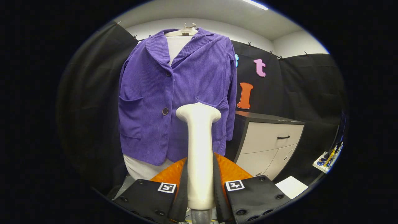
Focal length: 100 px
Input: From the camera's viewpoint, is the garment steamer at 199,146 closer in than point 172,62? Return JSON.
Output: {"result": true}
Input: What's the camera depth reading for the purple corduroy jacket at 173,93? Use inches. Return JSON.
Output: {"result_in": 10.7}
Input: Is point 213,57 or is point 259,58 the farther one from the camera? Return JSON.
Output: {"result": "point 259,58"}
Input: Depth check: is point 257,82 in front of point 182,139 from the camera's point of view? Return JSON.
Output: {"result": false}
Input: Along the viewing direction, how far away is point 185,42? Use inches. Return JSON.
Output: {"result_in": 11.4}
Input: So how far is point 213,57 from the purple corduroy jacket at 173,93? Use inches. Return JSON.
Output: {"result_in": 7.9}
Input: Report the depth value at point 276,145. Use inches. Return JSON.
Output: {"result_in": 16.0}
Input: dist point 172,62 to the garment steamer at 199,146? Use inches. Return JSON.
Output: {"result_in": 11.6}
